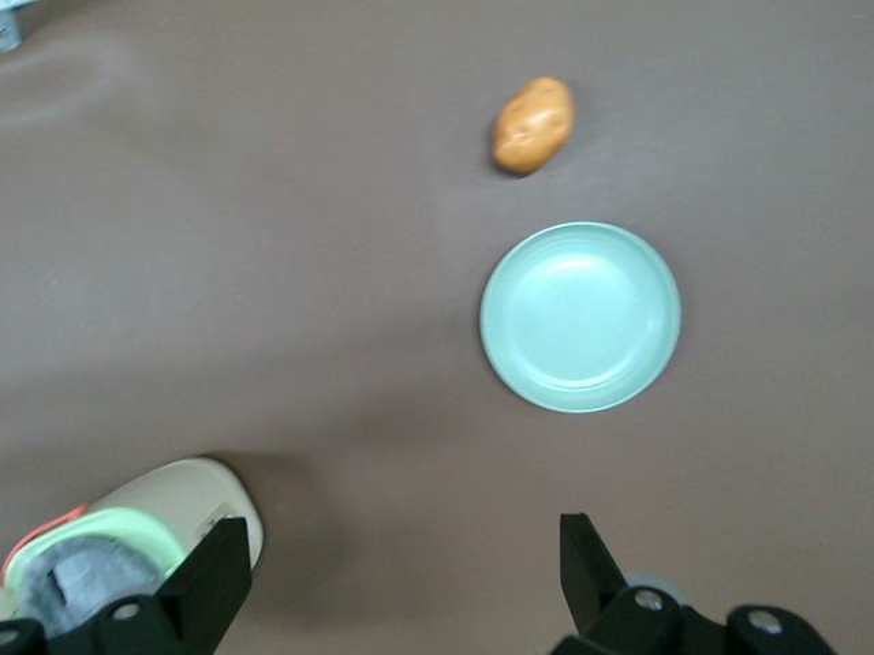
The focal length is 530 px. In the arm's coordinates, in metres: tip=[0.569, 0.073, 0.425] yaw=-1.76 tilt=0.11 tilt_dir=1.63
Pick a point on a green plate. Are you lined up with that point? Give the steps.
Green plate: pixel (581, 303)
Spot straight below the gripper: (477, 316)
Gap right in the image ≈ 0.110 m
Gap up in the image ≈ 0.013 m
Image right, in the arm's axes = (cos(yaw), sin(yaw)) = (cos(-1.76), sin(-1.76)) = (-0.188, -0.982)
Image up, in the arm's axes = (-sin(yaw), cos(yaw)) = (0.982, -0.188)
Move = gap right × image right + gap up × image up = 0.110 × (-0.188, -0.982) + 0.013 × (0.982, -0.188) = (-0.008, -0.110) m
Target = tip + move = (0.569, 0.073) + (-0.008, -0.110) = (0.561, -0.037) m
Length of the move = √((-0.008)² + (-0.110)²) = 0.110 m
Lined up (within 0.02 m)? 0.110 ≥ 0.02, so no
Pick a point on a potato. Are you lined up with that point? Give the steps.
Potato: pixel (536, 123)
Spot straight below the gripper: (477, 316)
Gap right in the image ≈ 0.061 m
Gap up in the image ≈ 0.189 m
Image right, in the arm's axes = (cos(yaw), sin(yaw)) = (cos(-1.76), sin(-1.76)) = (-0.188, -0.982)
Image up, in the arm's axes = (-sin(yaw), cos(yaw)) = (0.982, -0.188)
Move = gap right × image right + gap up × image up = 0.061 × (-0.188, -0.982) + 0.189 × (0.982, -0.188) = (0.174, -0.095) m
Target = tip + move = (0.569, 0.073) + (0.174, -0.095) = (0.743, -0.022) m
Length of the move = √(0.174² + (-0.095)²) = 0.198 m
Lined up (within 0.02 m)? 0.198 ≥ 0.02, so no
